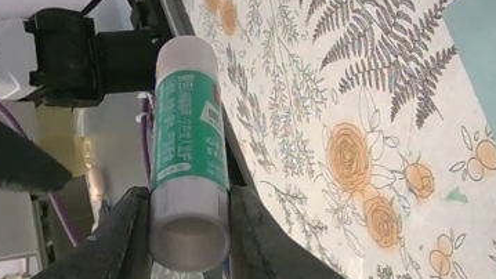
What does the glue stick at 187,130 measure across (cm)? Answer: 1.9cm.
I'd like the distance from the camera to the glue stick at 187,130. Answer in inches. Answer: 6.0in.
